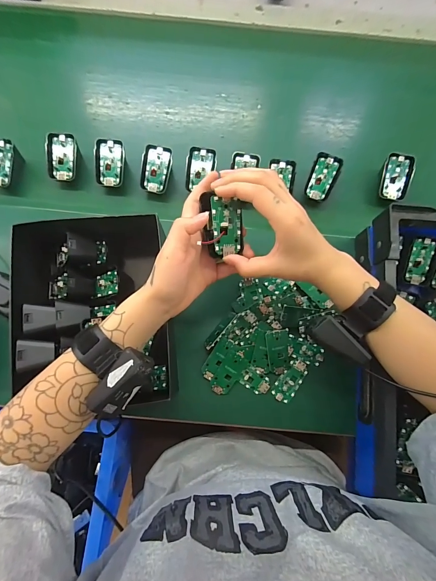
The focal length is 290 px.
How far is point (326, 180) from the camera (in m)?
0.442
